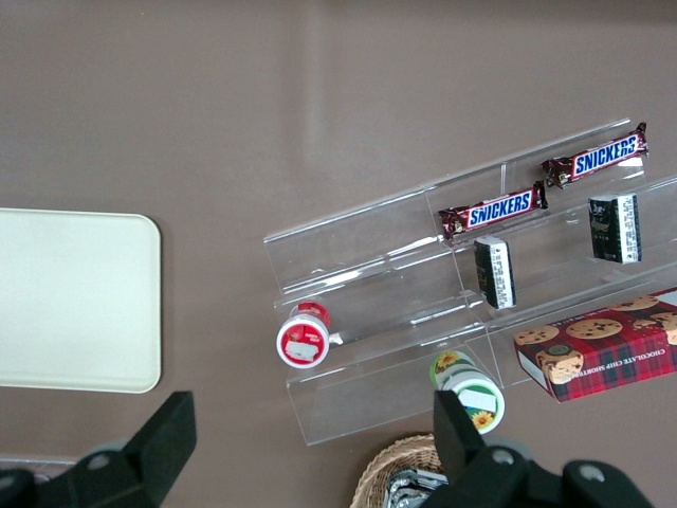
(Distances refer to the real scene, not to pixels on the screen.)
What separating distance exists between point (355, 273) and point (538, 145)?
30.0 centimetres

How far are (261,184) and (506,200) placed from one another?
0.317m

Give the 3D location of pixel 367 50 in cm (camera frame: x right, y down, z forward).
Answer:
(3.0, -26.6, 55.9)

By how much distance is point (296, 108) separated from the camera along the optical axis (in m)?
0.569

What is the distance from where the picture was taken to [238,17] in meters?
0.557

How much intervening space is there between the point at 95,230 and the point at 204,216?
156mm

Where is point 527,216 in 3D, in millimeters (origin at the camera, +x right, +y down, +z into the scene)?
(226, -43, 523)

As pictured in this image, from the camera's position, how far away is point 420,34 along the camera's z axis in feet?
1.826

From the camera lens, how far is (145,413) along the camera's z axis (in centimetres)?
61.9

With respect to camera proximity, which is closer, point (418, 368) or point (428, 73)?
point (418, 368)

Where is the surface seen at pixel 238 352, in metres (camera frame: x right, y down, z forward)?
(-0.154, 0.148, 0.607)

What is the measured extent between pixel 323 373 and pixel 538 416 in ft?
1.067

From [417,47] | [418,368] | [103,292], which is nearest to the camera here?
[418,368]

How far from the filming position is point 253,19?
557 mm

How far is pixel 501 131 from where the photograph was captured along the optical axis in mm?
565

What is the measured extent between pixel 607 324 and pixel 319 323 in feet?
0.885

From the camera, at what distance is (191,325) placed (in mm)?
603

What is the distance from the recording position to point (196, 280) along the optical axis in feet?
1.957

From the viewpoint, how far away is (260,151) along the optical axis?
22.65 inches

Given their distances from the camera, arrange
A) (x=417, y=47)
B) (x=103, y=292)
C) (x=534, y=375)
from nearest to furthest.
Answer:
(x=534, y=375)
(x=417, y=47)
(x=103, y=292)

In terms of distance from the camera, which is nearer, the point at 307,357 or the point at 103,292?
the point at 307,357

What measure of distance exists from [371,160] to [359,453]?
0.424 meters
